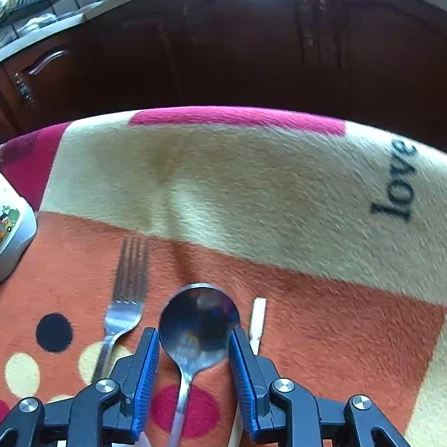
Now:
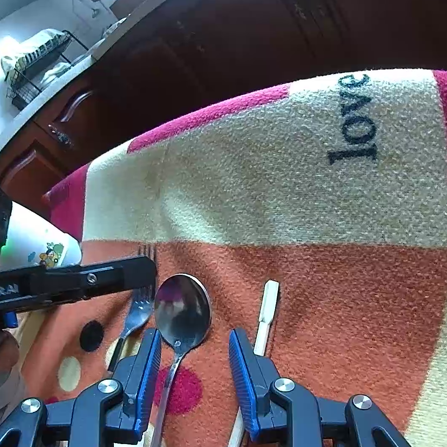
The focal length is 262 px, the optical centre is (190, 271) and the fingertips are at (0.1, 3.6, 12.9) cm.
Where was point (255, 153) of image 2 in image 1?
[300, 177]
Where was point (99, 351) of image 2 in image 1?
[67, 355]
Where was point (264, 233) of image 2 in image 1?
[292, 257]
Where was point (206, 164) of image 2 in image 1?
[238, 168]
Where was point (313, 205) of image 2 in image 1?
[349, 246]
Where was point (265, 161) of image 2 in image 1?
[310, 189]
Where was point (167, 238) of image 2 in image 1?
[167, 234]
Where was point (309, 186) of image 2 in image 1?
[349, 228]
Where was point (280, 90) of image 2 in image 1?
[337, 126]
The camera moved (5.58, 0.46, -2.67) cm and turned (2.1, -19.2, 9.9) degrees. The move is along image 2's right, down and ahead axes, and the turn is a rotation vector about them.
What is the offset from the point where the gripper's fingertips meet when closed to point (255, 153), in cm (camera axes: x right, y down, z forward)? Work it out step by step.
In image 1: (300, 177)
Lens distortion: large, but it mostly cancels out here
Without the rotation = (300, 177) rotated by (-2.1, 19.2, -9.9) degrees = (399, 139)
Shift in x = 399 - 255 = 144 px
Pixels from centre = 399 - 190 = 209 px
Depth = (focal length * move right - pixels from centre * move ahead) / shift = (262 * 5.58 - 209 * (-2.67)) / 144 = (1461.96 - (-558.03)) / 144 = 2019.99 / 144 = 14.0 cm
Right of the camera: about 3.8 cm
Down from the camera: about -6.9 cm
Offset = (right, down, depth) - fingertips = (3.8, -6.9, 14.0) - (0.1, 3.6, 12.9) = (3.7, -10.5, 1.1) cm
Would the fingertips close on that exact spot? no
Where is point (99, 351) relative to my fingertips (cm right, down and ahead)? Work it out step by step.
In image 1: (67, 355)
Lens distortion: large, but it mostly cancels out here
Without the rotation = (67, 355) rotated by (-2.1, 19.2, -9.9) degrees = (177, 370)
Shift in x = 177 - 99 = 78 px
Pixels from centre = 177 - 190 = -13 px
Depth = (focal length * move right - pixels from centre * move ahead) / shift = (262 * 5.58 - (-13) * (-2.67)) / 78 = (1461.96 - 34.71) / 78 = 1427.25 / 78 = 18.3 cm
Right of the camera: about -6.9 cm
Down from the camera: about 6.1 cm
Offset = (right, down, depth) - fingertips = (-6.9, 6.1, 18.3) - (0.1, 3.6, 12.9) = (-7.0, 2.5, 5.4) cm
Would the fingertips close on that exact spot? no
